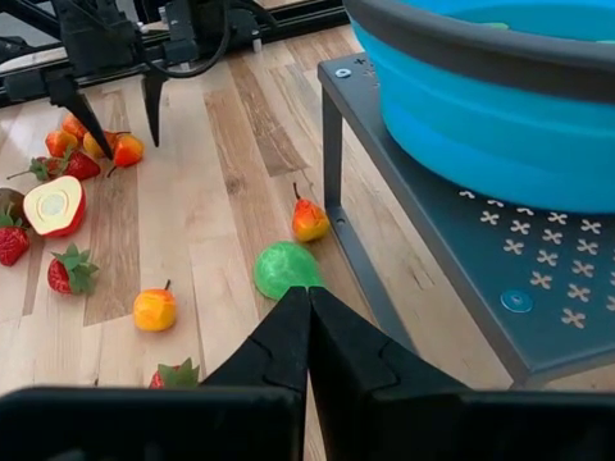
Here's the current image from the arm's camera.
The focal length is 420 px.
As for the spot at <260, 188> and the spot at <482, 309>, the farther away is the spot at <260, 188>.
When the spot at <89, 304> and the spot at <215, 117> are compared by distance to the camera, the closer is the spot at <89, 304>.
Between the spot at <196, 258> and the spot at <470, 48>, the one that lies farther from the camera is the spot at <196, 258>.
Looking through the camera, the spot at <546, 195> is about 153 mm away.
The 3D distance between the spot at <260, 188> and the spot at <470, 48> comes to 306 mm.
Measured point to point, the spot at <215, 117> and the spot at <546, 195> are 407 mm apart.
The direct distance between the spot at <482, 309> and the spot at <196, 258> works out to 253 mm.
